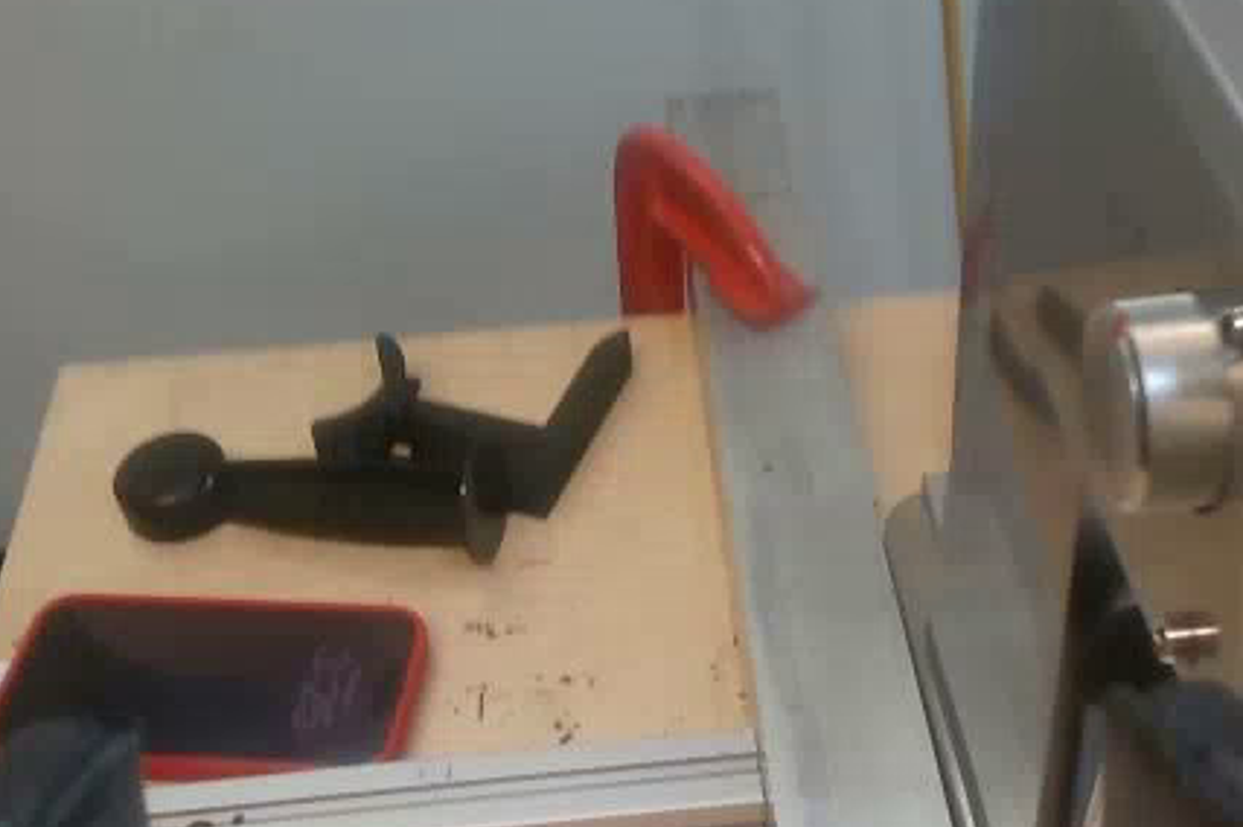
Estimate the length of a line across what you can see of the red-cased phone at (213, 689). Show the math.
Actual span ≈ 14.8 cm
Edges: (5, 683), (418, 695)
Apparent span = √((418 − 5)² + (695 − 683)²) = 413 px
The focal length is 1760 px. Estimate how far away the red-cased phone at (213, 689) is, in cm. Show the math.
Depth = focal length × actual span / apparent span = 1760 × 14.8 / 413 = 63.1 cm
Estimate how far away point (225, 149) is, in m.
1.099
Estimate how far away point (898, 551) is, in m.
0.586
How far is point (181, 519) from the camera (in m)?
0.680
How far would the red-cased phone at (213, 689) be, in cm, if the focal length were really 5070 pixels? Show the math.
Depth = focal length × actual span / apparent span = 5070 × 14.8 / 413 = 181.7 cm
